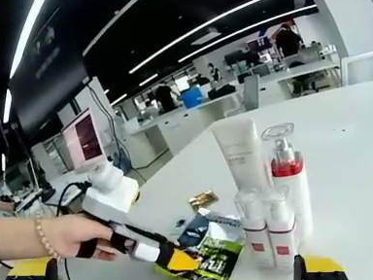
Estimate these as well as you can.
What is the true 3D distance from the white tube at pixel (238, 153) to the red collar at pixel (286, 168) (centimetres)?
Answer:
Roughly 6.2 centimeters
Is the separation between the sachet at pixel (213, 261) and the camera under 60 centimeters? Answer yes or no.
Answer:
Yes
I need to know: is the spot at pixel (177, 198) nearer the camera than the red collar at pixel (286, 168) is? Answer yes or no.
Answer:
No
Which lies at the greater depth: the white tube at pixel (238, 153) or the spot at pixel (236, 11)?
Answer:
The spot at pixel (236, 11)
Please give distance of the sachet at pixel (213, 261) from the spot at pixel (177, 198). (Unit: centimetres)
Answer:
Roughly 28.4 centimeters
